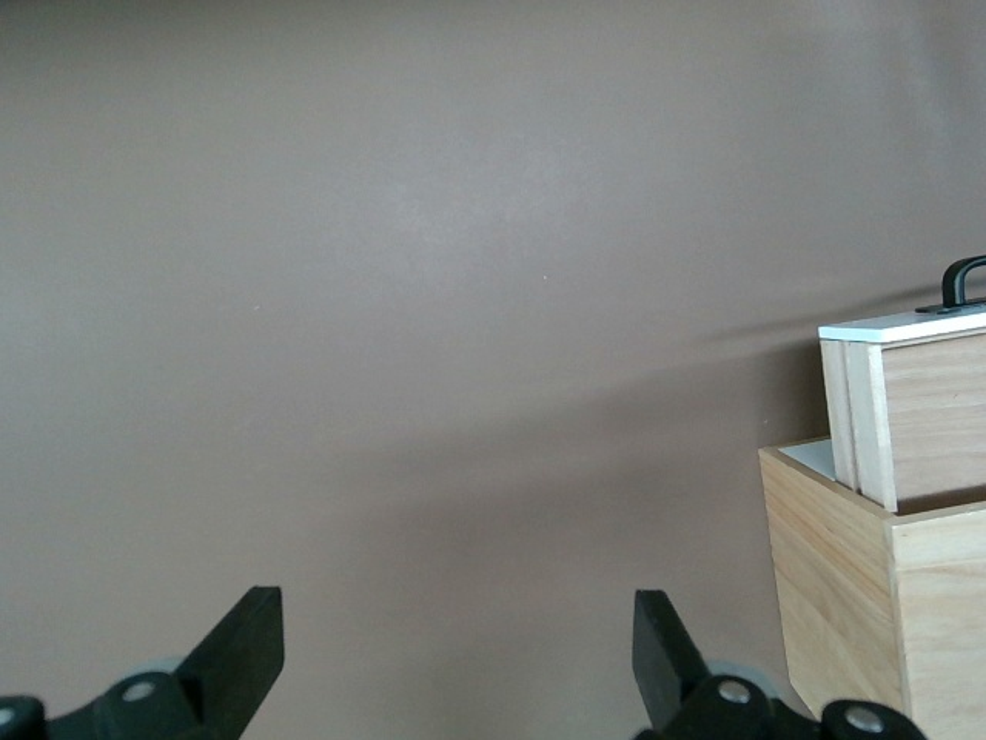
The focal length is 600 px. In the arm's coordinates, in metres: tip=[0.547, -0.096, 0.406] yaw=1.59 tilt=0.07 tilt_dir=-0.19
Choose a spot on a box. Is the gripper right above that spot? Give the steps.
Box: at (905, 373)
Spot straight below the gripper: (493, 375)
Gap right in the image ~ 0.296 m
Gap up in the image ~ 0.017 m
Image right, in the arm's axes = (cos(yaw), sin(yaw)) = (cos(1.59), sin(1.59)) = (-0.019, 1.000)
Image up, in the arm's axes = (-sin(yaw), cos(yaw)) = (-1.000, -0.019)
Move = gap right * image right + gap up * image up = 0.296 * (-0.019, 1.000) + 0.017 * (-1.000, -0.019) = (-0.023, 0.296) m
New position = tip + move = (0.547, -0.096) + (-0.023, 0.296) = (0.524, 0.200) m
Distance to move = sqrt((-0.023)**2 + 0.296**2) = 0.297 m
Lined up (within 0.02 m)? 0.297 >= 0.02, so no
